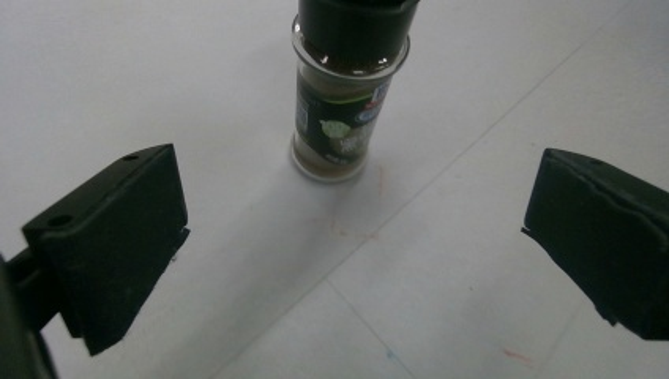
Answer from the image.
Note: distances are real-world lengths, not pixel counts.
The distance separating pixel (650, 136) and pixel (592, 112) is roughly 0.040 m.
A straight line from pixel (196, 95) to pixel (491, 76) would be 0.194 m long.
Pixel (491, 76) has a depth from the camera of 0.236 m.
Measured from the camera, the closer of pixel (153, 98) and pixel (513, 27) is pixel (153, 98).
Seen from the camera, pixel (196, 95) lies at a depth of 0.198 m.
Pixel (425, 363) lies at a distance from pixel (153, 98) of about 0.195 m.
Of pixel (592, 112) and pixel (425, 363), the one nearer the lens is pixel (425, 363).
